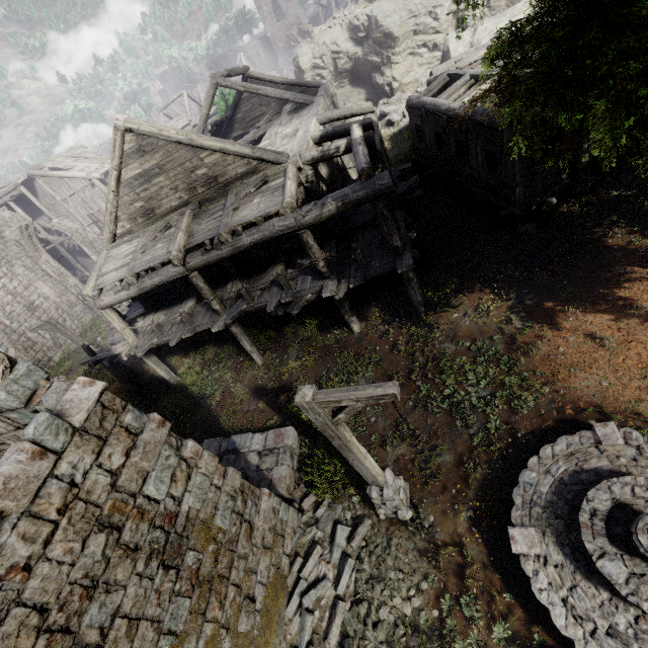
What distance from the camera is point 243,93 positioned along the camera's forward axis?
2117cm

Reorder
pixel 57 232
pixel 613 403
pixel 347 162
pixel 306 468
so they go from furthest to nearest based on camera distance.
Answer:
pixel 57 232
pixel 347 162
pixel 306 468
pixel 613 403

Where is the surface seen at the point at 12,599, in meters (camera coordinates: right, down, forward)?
(-3.11, 2.76, 3.24)

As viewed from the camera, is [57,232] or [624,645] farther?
[57,232]

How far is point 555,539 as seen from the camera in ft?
19.0

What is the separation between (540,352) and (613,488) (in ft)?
11.7

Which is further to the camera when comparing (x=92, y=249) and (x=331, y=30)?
(x=331, y=30)

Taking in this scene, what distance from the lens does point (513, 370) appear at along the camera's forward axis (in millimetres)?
8477

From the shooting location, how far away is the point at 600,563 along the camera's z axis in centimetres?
516

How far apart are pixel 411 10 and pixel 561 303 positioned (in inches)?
1027

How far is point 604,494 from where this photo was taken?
225 inches

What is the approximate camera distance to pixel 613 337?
7941 mm

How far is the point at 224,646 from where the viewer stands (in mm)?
5312

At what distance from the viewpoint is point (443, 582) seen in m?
6.47

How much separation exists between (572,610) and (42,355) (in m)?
30.8

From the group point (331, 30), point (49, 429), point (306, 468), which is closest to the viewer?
point (49, 429)

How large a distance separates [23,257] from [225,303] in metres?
21.6

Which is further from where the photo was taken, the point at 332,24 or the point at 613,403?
the point at 332,24

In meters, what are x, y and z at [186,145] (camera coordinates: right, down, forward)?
(-4.44, -5.78, 10.48)

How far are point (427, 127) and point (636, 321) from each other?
41.3ft

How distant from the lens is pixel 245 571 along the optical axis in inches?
242

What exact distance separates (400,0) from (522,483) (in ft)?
105

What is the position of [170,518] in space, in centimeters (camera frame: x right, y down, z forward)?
(-238, 302, 502)
